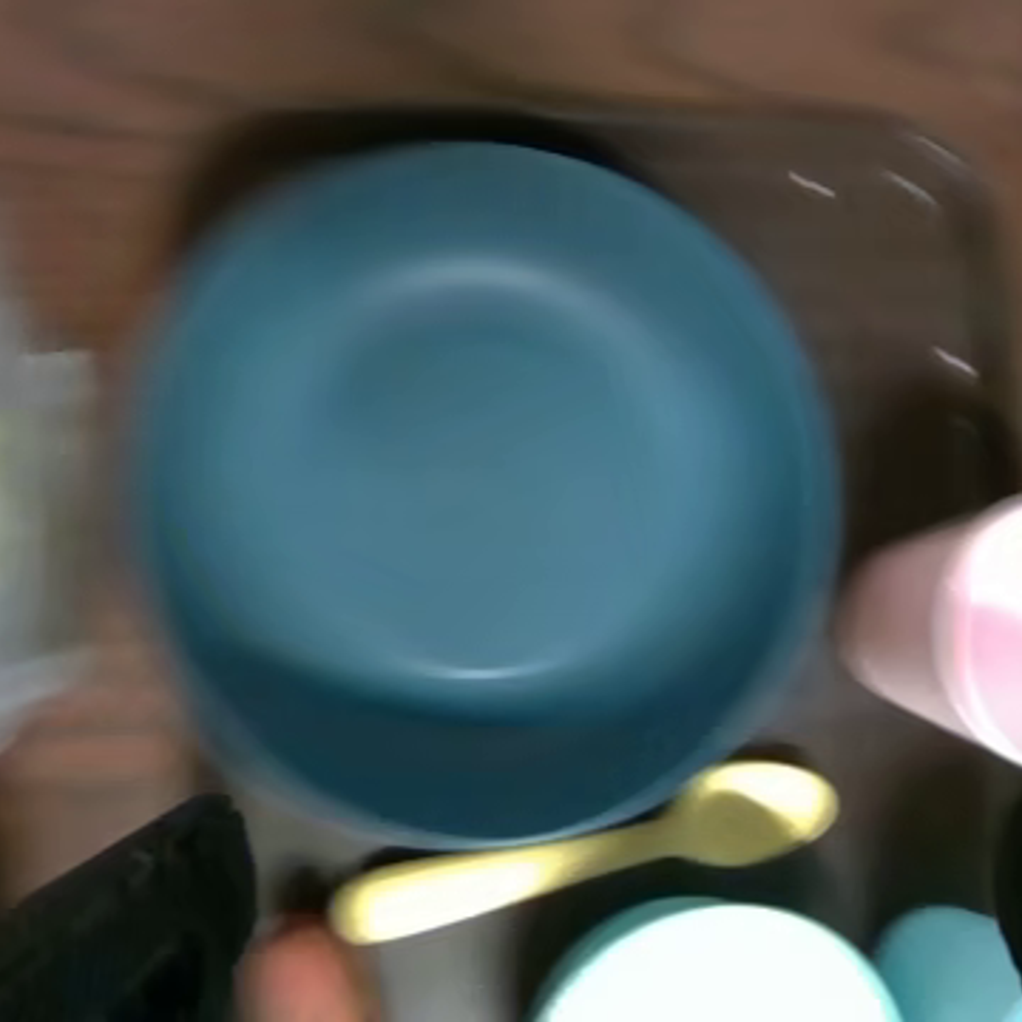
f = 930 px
Q1. For someone being photographed and looking back at this camera, is the yellow spoon at 750,810 on their right or left?
A1. left

Q2. If this photo were rotated 90 degrees clockwise, would the yellow spoon at 750,810 end up nearer the bottom or top?
A2. bottom

